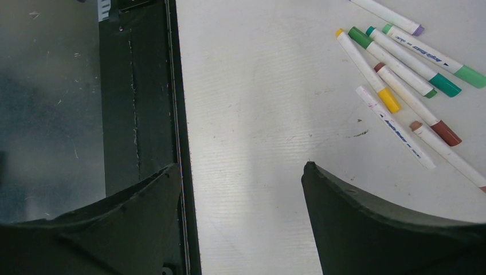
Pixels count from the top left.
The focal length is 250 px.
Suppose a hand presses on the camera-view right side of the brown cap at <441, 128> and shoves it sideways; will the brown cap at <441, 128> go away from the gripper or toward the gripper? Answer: toward the gripper
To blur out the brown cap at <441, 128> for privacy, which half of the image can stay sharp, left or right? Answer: left
